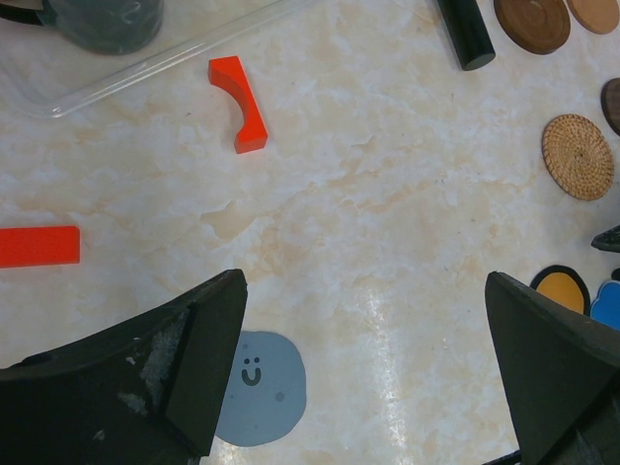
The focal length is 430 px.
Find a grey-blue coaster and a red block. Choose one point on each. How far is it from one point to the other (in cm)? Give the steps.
Grey-blue coaster: at (263, 386), depth ≈ 32.8 cm
Red block: at (32, 246), depth ≈ 28.7 cm
Difference in the image plane ≈ 18.4 cm
Depth difference = 32.8 − 28.7 = 4.1 cm
Distance = √(difference in the image plane² + depth difference²) = √(18.4² + 4.1²) = 18.9 cm
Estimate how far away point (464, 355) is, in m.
0.396
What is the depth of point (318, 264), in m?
0.366
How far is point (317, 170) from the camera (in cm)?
38.5
